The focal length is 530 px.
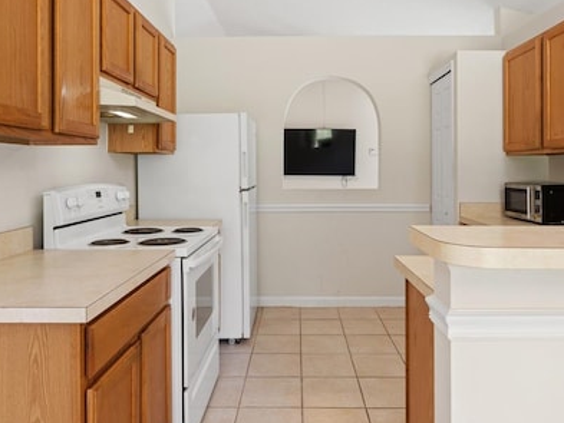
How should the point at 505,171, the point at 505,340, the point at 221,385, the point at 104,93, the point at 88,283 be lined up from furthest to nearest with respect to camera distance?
1. the point at 505,171
2. the point at 221,385
3. the point at 104,93
4. the point at 88,283
5. the point at 505,340

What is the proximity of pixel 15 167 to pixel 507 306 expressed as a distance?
1.81 metres

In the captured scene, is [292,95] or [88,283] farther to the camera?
[292,95]

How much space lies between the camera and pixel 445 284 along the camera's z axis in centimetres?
115

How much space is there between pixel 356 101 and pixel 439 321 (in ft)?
19.7

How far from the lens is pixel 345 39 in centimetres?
448

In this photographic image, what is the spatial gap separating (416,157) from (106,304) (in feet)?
11.9

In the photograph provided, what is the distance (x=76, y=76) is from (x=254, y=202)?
8.11ft

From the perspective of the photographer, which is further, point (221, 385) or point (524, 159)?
point (524, 159)

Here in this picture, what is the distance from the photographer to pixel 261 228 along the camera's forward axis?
15.3ft

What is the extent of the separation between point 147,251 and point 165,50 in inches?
59.6

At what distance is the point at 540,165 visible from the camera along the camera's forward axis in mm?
3826

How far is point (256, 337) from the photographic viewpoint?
388cm

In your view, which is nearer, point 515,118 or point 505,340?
point 505,340

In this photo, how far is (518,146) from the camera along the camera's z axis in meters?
3.51

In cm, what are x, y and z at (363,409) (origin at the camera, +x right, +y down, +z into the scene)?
(41, 100, 268)

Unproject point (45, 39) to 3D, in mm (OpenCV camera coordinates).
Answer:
(-736, -537, 1634)

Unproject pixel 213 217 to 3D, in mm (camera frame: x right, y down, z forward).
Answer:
(-463, 37, 3565)

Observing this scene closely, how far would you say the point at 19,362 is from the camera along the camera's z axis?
1283 millimetres

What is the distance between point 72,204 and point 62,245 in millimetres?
204

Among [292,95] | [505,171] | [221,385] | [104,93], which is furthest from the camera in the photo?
[292,95]

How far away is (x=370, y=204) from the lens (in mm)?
4616

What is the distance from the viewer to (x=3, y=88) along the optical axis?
55.5 inches
